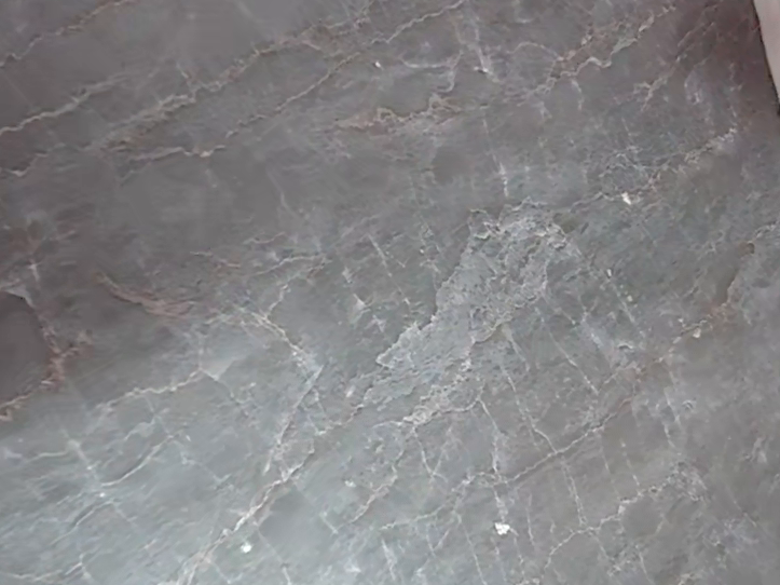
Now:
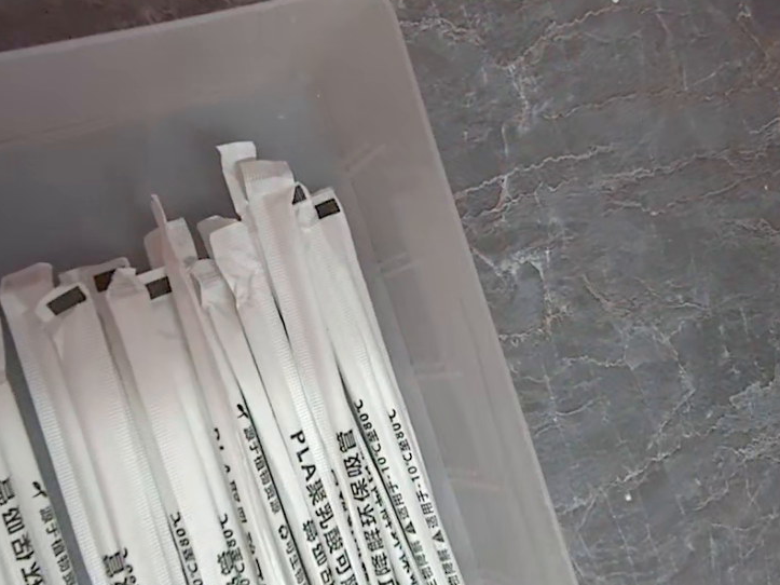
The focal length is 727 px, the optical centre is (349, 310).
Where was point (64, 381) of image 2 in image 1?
out of view
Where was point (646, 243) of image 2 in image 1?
[201, 198]
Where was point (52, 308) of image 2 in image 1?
out of view
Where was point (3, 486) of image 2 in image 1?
out of view
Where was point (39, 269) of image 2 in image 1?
out of view
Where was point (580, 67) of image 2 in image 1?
out of view
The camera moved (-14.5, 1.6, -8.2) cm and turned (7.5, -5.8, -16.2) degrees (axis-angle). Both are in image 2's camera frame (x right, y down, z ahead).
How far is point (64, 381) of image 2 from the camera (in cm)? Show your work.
Same point in image 1: out of view, so can't triangulate
Depth by eye ≈ 21.0 cm
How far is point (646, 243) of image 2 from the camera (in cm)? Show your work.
Same point in image 1: (201, 198)
Lens distortion: small
Without the rotation = (201, 198) rotated by (-7.5, 5.8, 16.2) degrees = (300, 268)
Shift in x = 300 - 646 = -346 px
Pixels from centre = 300 - 349 = -49 px
Depth = (focal length × move right - pixels from centre × move ahead) / shift = (727 × (-14.5) - (-49) × (-8.2)) / (-346) = (-10541.5 - 401.8) / (-346) = -10943.3 / (-346) = 31.6 cm
